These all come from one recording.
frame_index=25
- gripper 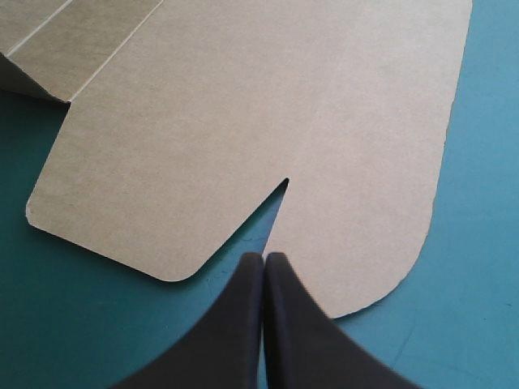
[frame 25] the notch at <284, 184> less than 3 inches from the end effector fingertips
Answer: No
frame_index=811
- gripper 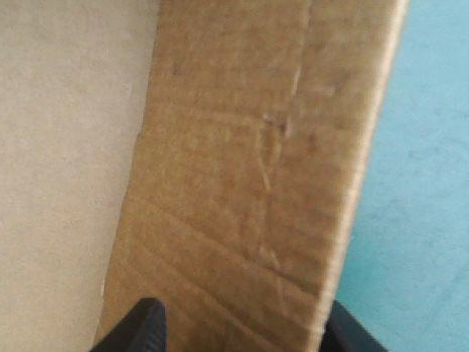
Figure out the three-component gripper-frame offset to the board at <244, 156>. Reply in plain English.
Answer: Head 0.1 inches right, 1.7 inches up and 0.5 inches forward.
